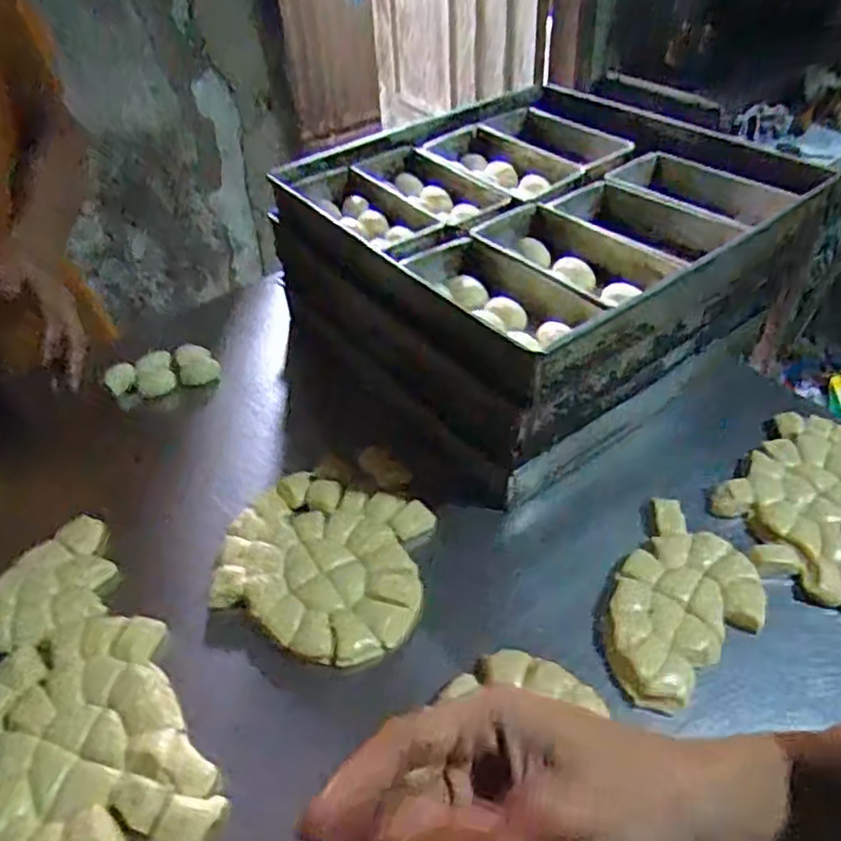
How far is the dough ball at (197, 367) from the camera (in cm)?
88.5
